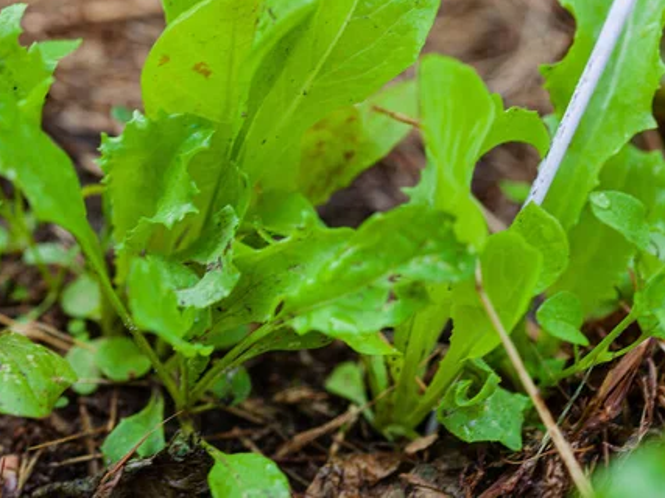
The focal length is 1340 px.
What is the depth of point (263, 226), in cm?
37.1
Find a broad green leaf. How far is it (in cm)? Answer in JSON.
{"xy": [344, 30], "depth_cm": 36.1}
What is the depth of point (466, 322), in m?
0.351
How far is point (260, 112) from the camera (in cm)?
36.5
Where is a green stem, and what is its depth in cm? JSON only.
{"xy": [131, 324], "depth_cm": 36.4}
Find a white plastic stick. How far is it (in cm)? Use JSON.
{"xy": [594, 72], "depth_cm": 36.4}
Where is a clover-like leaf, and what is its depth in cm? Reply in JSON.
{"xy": [137, 433], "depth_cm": 37.0}
